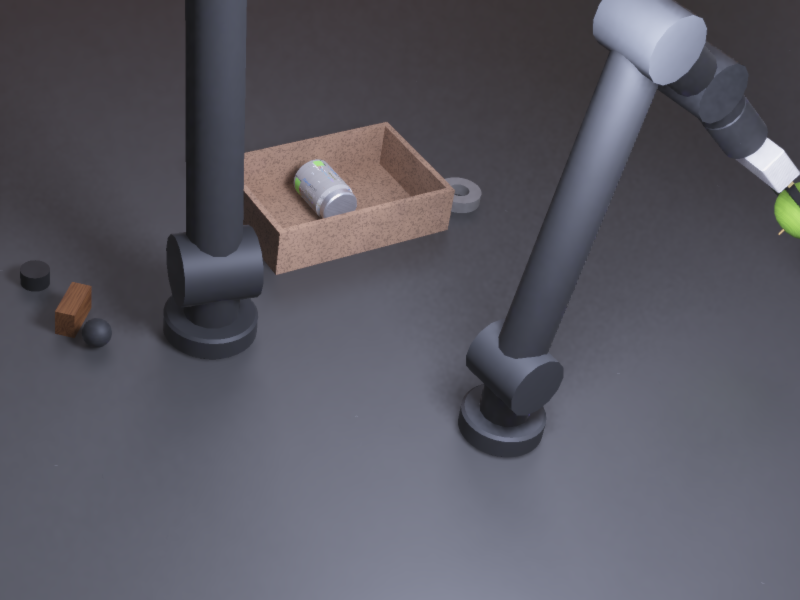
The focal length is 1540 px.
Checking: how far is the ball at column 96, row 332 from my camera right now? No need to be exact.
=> 2.0 m
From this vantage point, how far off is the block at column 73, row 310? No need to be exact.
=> 2.1 m
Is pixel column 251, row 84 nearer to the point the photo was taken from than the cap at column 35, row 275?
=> No
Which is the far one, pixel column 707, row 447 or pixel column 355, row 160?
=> Pixel column 355, row 160
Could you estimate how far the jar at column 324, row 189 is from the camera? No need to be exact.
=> 2.3 m
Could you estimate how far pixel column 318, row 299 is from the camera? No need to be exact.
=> 2.2 m
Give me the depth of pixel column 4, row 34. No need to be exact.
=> 2.7 m
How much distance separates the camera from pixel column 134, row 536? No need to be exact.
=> 1.8 m
